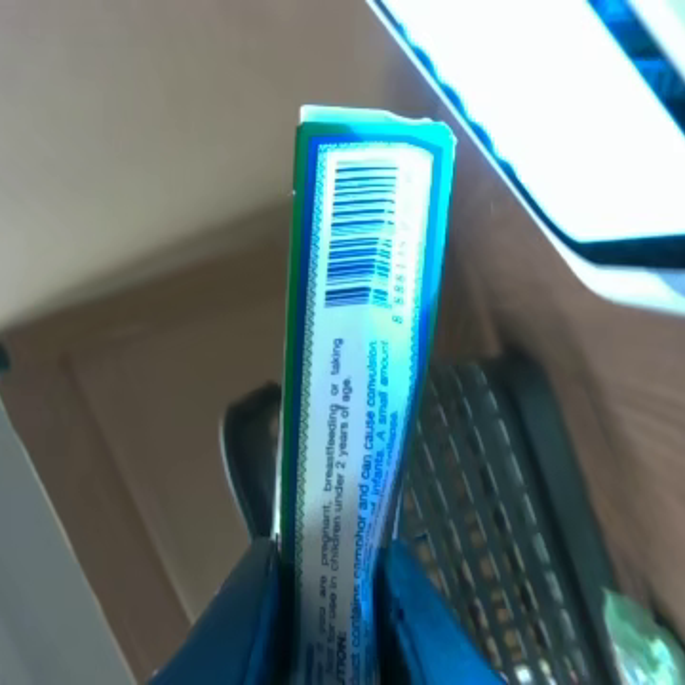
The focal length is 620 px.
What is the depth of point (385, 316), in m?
0.08
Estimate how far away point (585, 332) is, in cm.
36.1
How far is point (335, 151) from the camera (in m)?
0.07
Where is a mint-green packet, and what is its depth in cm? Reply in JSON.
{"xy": [373, 155], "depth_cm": 7.3}
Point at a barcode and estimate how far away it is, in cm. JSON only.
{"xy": [362, 202], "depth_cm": 7.4}
